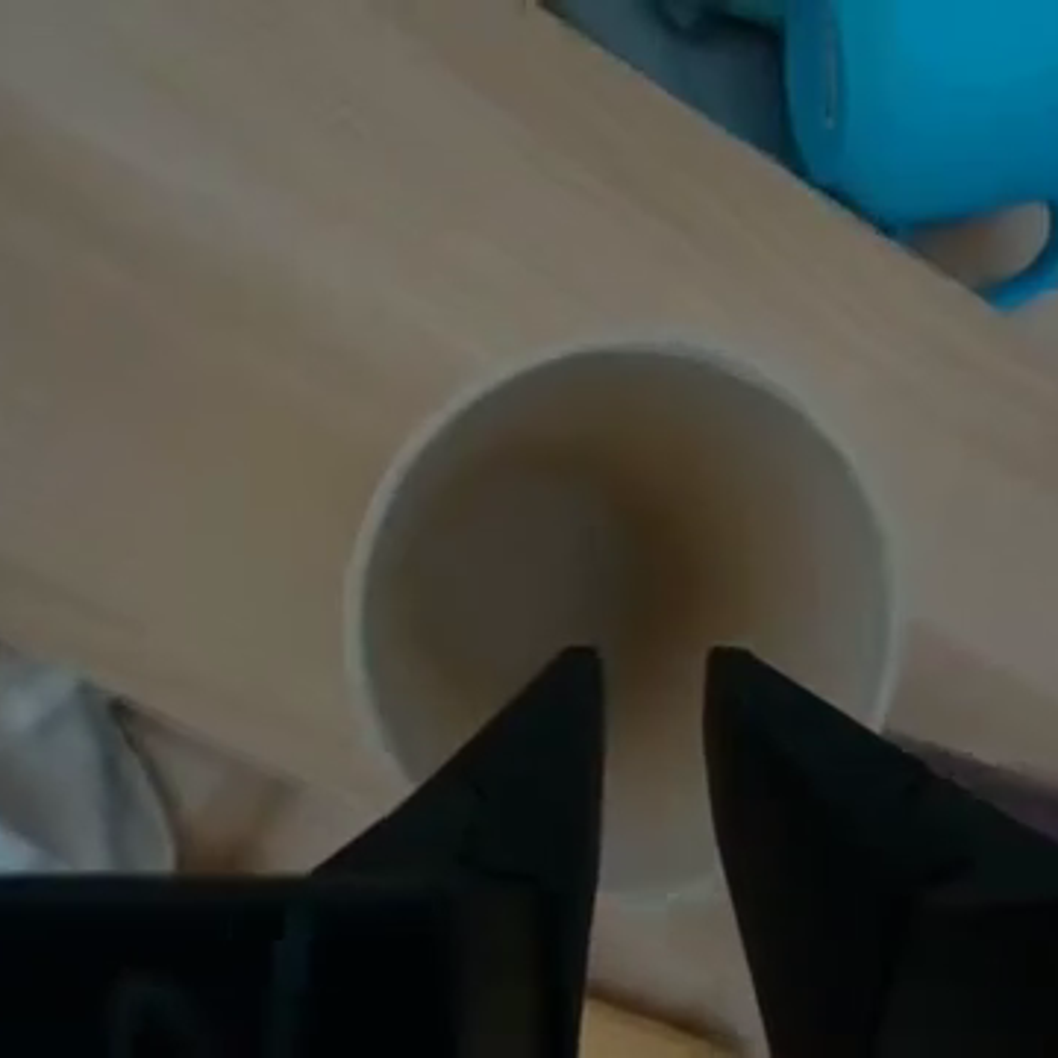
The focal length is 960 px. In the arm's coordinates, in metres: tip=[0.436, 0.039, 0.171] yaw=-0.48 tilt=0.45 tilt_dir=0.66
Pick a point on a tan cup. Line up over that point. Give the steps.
Tan cup: pixel (630, 601)
Going straight down, the gripper lands at: (518, 644)
Error right in the image ≈ 0.019 m
Error up in the image ≈ 0.012 m
Image right, in the arm's axes = (cos(yaw), sin(yaw)) = (cos(-0.48), sin(-0.48)) = (0.887, -0.462)
Image up, in the arm's axes = (-sin(yaw), cos(yaw)) = (0.462, 0.887)
Move = error right × image right + error up × image up = 0.019 × (0.887, -0.462) + 0.012 × (0.462, 0.887) = (0.022, 0.002) m
Target = tip + move = (0.436, 0.039) + (0.022, 0.002) = (0.458, 0.041) m
Distance to move = √(0.022² + 0.002²) = 0.022 m
Lined up before the move (within 0.02 m)? 0.022 ≥ 0.02, so no
